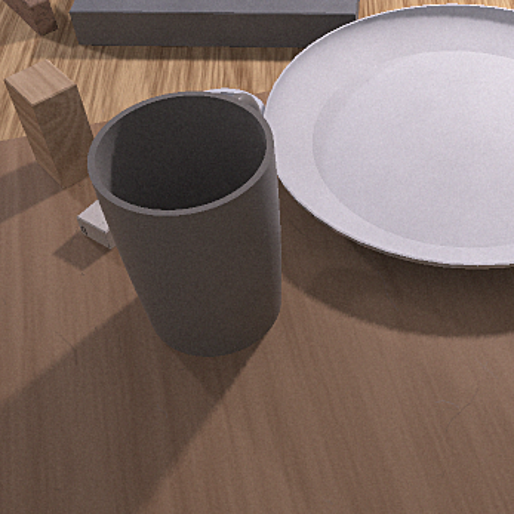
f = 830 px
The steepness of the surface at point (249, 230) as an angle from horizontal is 89°.
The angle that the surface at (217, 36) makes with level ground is 90°.
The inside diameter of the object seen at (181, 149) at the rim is 7.5 cm.
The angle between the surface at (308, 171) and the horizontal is 20°.
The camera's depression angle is 48°.
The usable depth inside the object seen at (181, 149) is 10.0 cm.
